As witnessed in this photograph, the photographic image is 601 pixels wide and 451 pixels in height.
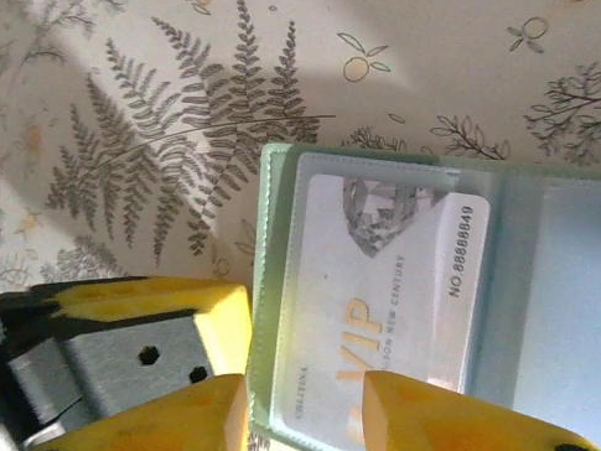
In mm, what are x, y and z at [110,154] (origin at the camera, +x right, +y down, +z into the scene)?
(-85, -32, 216)

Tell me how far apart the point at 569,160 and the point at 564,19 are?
0.120 ft

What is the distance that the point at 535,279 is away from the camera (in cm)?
12.0

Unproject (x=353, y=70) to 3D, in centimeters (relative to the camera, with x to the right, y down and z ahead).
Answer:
(1.7, -5.0, 15.4)

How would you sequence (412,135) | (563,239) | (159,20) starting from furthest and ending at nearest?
(159,20) → (412,135) → (563,239)

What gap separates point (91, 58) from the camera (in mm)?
219

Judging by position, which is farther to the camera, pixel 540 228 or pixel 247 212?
pixel 247 212

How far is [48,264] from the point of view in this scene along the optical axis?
9.62 inches

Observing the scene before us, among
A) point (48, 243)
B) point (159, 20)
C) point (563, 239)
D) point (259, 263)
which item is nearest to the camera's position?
point (563, 239)

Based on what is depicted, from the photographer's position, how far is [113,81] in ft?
0.696

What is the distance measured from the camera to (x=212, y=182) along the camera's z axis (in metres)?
0.187

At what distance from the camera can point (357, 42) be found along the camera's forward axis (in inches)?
6.01

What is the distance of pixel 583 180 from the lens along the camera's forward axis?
0.120 meters

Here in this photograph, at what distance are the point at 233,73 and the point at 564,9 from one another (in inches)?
4.27

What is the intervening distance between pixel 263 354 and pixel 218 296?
0.029 metres

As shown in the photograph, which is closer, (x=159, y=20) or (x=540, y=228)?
(x=540, y=228)

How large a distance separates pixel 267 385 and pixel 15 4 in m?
0.234

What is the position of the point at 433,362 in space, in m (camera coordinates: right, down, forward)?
(0.037, 0.038, 0.135)

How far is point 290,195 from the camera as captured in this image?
0.525 ft

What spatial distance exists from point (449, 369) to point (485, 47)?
9.0 centimetres

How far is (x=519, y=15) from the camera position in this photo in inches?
5.06

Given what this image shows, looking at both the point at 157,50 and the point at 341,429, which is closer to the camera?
the point at 341,429
